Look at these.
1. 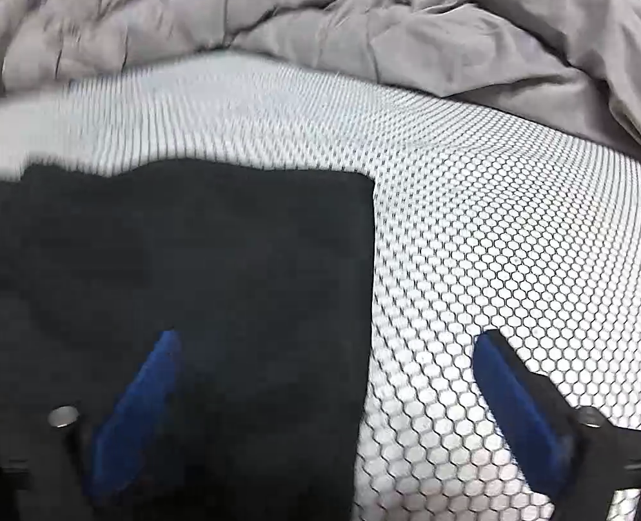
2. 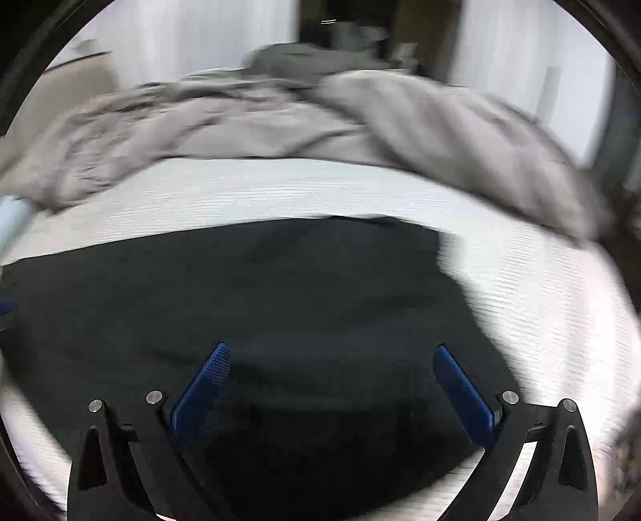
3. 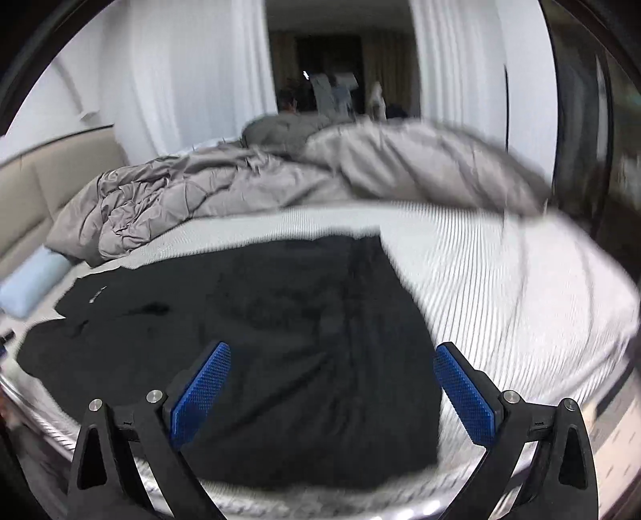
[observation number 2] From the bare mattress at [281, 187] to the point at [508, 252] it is 36 centimeters.
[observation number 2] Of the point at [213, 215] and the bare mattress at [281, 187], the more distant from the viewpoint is the bare mattress at [281, 187].
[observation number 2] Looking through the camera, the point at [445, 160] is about 39 centimeters away.
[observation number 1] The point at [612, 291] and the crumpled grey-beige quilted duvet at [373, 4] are 46 centimeters apart.
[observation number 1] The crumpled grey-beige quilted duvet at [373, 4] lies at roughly 46 centimeters from the camera.
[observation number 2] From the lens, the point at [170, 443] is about 5 centimeters away.
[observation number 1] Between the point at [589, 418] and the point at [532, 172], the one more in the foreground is the point at [589, 418].
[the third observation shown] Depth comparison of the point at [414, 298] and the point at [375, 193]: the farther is the point at [375, 193].
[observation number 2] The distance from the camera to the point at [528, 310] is 21 centimeters.
